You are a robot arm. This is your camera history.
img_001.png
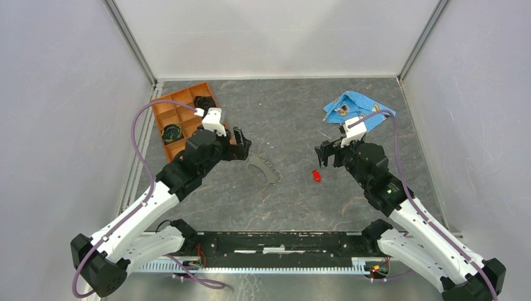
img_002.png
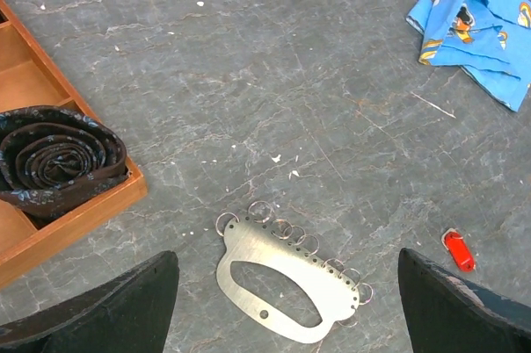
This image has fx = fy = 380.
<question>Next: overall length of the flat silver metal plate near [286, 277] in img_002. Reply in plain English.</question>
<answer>Approximately 12.7 cm.</answer>
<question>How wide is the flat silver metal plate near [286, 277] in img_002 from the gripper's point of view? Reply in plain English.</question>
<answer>About 8.2 cm, judging by the image.</answer>
